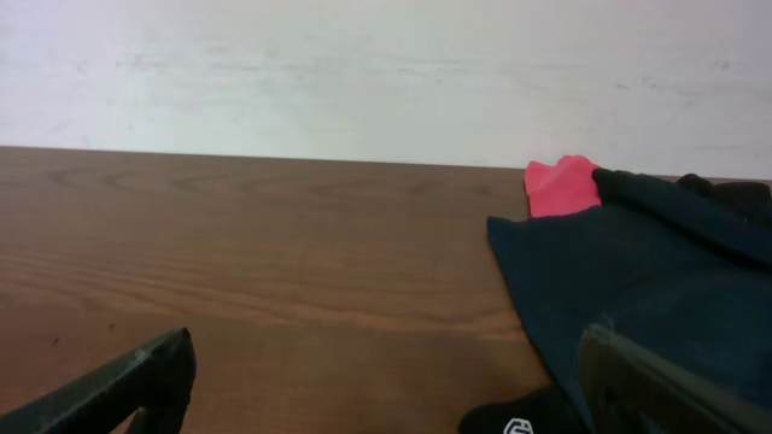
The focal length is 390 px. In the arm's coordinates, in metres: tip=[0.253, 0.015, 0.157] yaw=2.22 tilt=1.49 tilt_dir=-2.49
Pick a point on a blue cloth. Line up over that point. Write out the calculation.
Blue cloth: at (649, 265)
Where the gripper would land: below the image
Gap right in the image ≈ 0.234 m
Gap up in the image ≈ 0.218 m
Image right, in the arm's axes = (cos(yaw), sin(yaw)) = (cos(2.22), sin(2.22)) = (-0.605, 0.797)
Image up, in the arm's axes = (-sin(yaw), cos(yaw)) = (-0.797, -0.605)
Move = gap right × image right + gap up × image up = 0.234 × (-0.605, 0.797) + 0.218 × (-0.797, -0.605) = (-0.315, 0.055) m
Goal = tip + move = (0.253, 0.015) + (-0.315, 0.055) = (-0.062, 0.070) m
Distance to move = √((-0.315)² + 0.055²) = 0.320 m
Lined up to begin with (within 0.02 m)? 0.320 ≥ 0.02, so no
